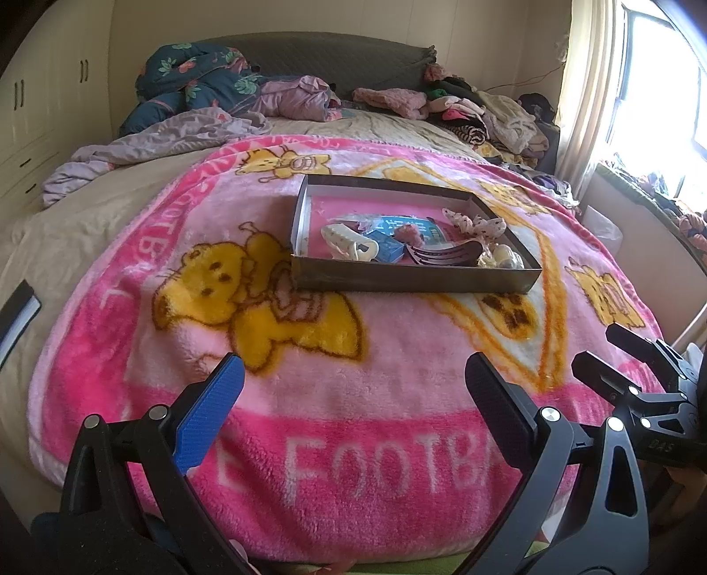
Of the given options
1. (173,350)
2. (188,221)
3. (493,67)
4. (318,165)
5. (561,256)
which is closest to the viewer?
(173,350)

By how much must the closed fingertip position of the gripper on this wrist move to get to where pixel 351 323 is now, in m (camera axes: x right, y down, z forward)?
(-0.001, 0.002, 0.114)

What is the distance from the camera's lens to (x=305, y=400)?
188 mm

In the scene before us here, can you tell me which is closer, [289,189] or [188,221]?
[188,221]

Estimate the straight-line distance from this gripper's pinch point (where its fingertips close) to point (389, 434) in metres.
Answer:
0.093

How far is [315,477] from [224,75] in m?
1.427

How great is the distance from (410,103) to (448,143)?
608 mm

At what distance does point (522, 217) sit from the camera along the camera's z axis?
510 millimetres

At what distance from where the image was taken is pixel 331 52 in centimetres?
146.8

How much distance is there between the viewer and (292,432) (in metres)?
0.169

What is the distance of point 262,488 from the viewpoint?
0.137 m

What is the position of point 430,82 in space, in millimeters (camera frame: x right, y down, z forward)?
(579, -1480, 1560)

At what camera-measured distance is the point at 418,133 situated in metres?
1.095

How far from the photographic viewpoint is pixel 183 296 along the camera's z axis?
0.723 feet

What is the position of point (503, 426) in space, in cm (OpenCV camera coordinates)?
(5.1, 4.9, 7.2)

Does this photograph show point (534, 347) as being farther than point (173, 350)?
Yes

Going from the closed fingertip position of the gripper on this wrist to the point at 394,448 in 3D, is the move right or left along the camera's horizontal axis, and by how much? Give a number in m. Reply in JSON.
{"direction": "right", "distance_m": 0.031}

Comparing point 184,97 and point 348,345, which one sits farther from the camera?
point 184,97

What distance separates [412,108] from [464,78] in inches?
38.25

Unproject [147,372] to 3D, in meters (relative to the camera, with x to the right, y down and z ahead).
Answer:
(-0.172, 0.076, 0.172)

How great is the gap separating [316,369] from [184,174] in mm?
486

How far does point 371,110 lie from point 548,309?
1.739 meters

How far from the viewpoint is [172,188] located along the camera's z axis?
40.8cm

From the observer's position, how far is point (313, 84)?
3.391 feet

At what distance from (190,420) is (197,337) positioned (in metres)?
0.149

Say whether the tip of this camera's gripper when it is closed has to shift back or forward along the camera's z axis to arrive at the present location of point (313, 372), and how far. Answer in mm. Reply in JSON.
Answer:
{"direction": "forward", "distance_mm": 75}

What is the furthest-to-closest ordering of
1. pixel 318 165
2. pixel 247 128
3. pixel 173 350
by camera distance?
pixel 247 128, pixel 318 165, pixel 173 350
